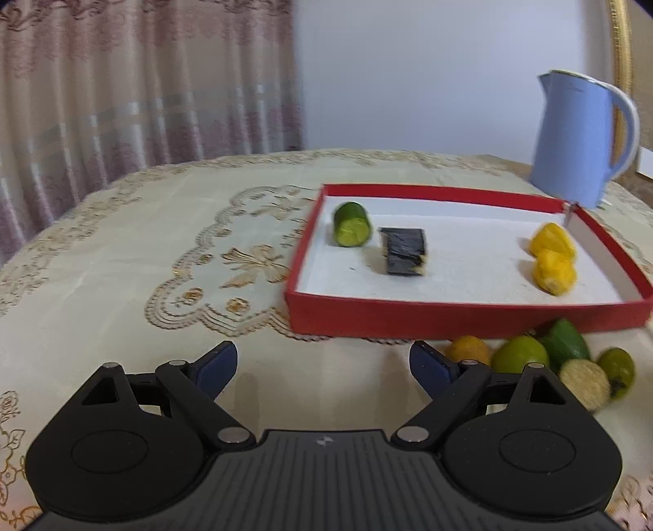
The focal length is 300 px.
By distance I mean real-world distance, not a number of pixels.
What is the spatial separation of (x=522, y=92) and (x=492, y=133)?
0.713 ft

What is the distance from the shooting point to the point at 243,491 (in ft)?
0.14

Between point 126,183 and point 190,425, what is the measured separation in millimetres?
638

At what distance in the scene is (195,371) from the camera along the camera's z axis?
9.4cm

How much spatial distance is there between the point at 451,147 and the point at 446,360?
1.18 m

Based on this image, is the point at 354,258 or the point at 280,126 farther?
the point at 280,126

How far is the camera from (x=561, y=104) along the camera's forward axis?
33.1 cm

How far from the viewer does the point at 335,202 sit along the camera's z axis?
32.3cm

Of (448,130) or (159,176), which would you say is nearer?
(159,176)

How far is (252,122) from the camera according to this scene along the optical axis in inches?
42.98

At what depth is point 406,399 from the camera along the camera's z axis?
14.8 centimetres

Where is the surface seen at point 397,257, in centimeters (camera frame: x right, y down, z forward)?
(5.2, -1.0, 21.6)

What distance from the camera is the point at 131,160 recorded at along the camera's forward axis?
2.314 feet

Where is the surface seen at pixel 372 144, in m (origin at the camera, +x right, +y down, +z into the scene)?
(0.197, -0.525, 1.184)

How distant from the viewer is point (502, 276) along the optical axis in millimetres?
228

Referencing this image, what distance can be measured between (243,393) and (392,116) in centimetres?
119.8

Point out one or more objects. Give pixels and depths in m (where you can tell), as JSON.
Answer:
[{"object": "bench", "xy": [123, 262], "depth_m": 0.274}, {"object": "blue kettle", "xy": [580, 139]}, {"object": "red tray", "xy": [449, 319], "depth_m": 0.163}, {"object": "dark block", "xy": [404, 250], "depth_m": 0.214}]

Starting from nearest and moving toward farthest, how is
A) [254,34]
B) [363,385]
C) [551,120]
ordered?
1. [363,385]
2. [551,120]
3. [254,34]
